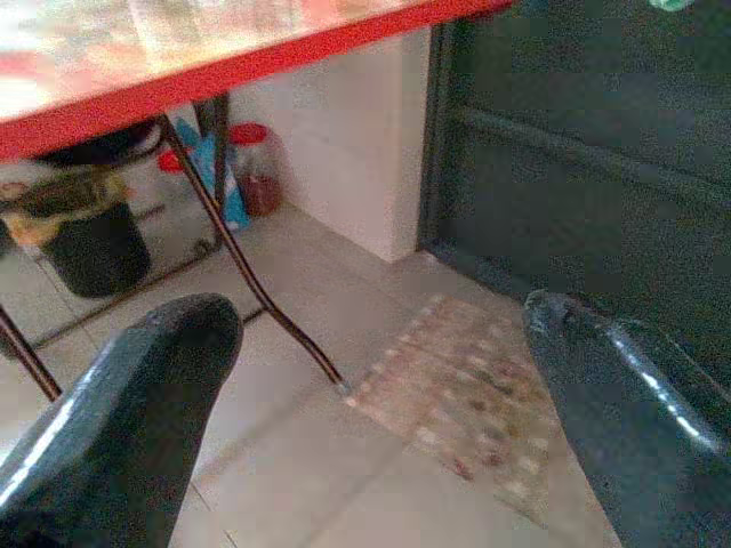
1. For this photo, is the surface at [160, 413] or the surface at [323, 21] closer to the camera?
The surface at [160, 413], I think.
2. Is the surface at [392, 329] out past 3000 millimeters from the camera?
nope
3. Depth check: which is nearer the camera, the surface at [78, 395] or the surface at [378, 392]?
The surface at [78, 395] sits closer.
